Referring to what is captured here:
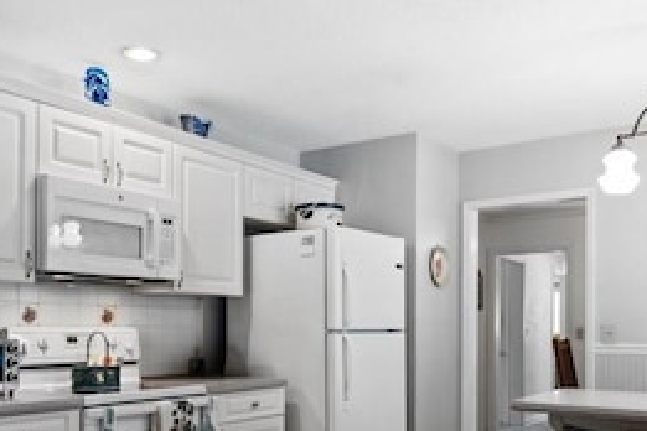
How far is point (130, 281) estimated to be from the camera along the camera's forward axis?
139 inches

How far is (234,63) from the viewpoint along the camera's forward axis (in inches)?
140

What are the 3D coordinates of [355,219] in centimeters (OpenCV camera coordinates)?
(21, 4, 498)

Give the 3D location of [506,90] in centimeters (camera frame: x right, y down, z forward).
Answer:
(93, -62, 398)

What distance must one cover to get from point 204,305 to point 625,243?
102 inches

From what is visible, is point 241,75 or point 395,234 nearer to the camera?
point 241,75

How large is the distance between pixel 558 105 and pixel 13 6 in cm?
280

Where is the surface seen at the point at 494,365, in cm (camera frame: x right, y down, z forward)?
(183, 163, 790)

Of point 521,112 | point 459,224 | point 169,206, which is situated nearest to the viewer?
point 169,206

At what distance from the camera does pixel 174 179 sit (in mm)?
3785

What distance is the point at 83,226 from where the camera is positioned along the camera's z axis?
10.6ft

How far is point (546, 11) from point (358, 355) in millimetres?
1956

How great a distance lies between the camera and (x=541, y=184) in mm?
4921

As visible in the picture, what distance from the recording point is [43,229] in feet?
10.1

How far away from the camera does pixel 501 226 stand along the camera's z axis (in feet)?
25.9

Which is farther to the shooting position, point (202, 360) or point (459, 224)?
point (459, 224)

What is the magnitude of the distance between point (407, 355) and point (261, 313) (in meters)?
1.05

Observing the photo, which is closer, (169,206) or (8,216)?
(8,216)

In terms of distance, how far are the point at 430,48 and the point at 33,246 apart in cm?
190

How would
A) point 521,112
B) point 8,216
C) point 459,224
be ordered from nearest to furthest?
point 8,216 → point 521,112 → point 459,224

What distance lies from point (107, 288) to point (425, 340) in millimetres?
2054

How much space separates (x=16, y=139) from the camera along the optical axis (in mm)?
3060

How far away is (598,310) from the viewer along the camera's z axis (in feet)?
15.2
